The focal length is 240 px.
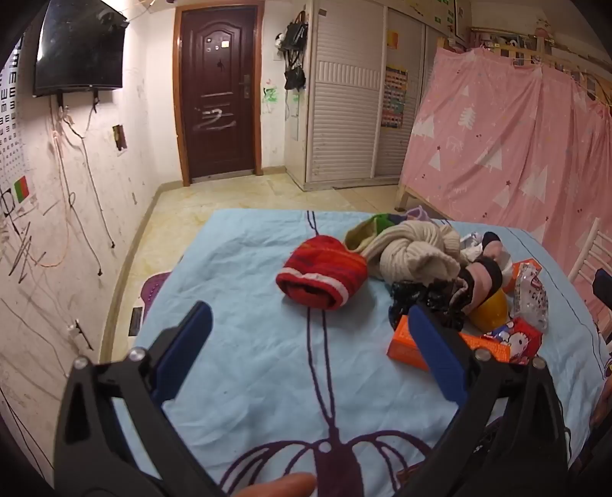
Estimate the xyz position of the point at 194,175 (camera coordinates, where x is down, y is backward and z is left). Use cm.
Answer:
(-74.4, -234.0, 128.4)

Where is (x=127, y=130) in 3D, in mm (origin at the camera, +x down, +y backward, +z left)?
(-863, -1257, 1408)

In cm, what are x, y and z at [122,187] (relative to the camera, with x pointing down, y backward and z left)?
(-38.2, -123.7, 131.1)

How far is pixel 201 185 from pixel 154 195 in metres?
0.544

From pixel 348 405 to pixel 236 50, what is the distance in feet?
8.937

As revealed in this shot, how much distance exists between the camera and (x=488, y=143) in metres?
1.115

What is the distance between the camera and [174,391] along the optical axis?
0.201 ft

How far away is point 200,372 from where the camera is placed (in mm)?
132

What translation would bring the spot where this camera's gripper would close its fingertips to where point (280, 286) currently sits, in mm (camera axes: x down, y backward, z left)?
(2, -63, 24)

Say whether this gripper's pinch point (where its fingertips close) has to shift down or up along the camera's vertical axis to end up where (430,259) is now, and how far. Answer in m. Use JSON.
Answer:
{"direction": "up", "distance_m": 0.021}

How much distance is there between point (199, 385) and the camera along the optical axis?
0.124m

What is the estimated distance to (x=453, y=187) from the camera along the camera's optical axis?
56.31 inches

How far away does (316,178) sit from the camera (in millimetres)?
2232

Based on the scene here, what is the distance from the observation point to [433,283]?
6.65 inches

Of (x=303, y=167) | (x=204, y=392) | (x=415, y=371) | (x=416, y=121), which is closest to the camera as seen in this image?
(x=204, y=392)

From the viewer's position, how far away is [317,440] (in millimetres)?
101

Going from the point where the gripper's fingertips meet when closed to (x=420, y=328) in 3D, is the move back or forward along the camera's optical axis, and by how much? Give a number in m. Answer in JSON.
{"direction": "back", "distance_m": 0.034}

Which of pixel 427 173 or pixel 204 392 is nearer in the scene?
pixel 204 392

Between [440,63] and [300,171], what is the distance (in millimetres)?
1666

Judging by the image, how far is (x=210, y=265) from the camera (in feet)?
0.727

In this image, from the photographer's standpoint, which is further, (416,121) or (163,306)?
(416,121)

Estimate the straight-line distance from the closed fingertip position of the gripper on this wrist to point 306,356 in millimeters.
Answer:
50

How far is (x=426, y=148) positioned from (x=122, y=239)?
2.268m

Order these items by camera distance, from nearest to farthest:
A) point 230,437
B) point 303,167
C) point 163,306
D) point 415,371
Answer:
point 230,437, point 415,371, point 163,306, point 303,167

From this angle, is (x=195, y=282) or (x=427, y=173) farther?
(x=427, y=173)

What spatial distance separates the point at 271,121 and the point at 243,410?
262.4 cm

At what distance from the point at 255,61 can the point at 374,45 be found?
118.9cm
